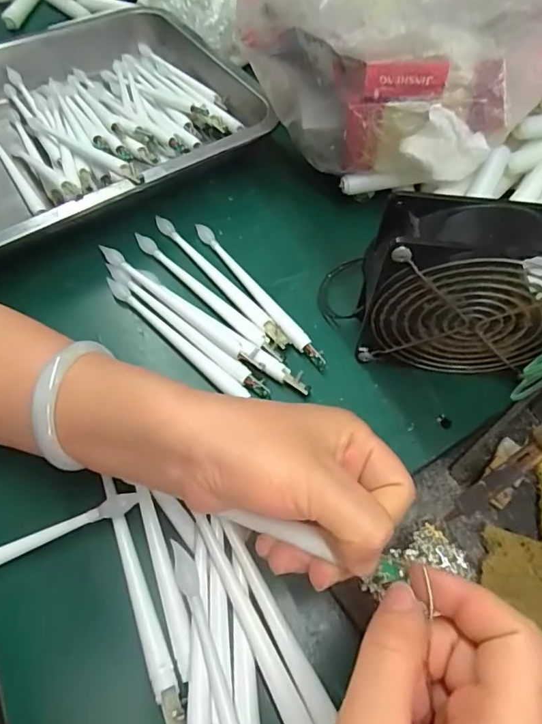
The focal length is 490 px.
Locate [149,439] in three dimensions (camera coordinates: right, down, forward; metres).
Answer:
(-0.053, 0.032, 0.218)

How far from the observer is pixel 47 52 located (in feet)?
1.451

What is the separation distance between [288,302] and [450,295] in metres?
0.133

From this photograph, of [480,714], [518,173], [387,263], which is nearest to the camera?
[480,714]

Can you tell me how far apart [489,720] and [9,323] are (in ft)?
0.858

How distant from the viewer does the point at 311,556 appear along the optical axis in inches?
8.73

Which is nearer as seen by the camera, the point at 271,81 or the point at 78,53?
the point at 271,81

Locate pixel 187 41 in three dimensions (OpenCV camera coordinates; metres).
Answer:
(-0.084, -0.324, 0.458)

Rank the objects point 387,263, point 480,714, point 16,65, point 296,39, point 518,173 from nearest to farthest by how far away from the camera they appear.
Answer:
1. point 480,714
2. point 387,263
3. point 296,39
4. point 518,173
5. point 16,65

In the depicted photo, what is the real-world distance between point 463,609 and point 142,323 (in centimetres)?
25.8

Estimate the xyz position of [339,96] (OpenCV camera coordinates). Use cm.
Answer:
(4.9, -18.8, 32.6)

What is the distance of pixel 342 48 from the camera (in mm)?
304

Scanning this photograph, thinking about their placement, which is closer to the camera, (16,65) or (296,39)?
(296,39)

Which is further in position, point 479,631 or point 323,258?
point 323,258

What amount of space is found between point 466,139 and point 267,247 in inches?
6.53

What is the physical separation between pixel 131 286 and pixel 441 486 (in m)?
0.244

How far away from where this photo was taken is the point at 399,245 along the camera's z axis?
0.775ft

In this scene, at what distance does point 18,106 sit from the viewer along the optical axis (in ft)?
1.418

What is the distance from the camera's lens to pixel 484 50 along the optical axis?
0.300 m

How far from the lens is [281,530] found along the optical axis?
231 mm

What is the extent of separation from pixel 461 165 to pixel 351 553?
286mm

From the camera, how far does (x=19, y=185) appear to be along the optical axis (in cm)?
40.1

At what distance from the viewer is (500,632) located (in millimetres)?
179
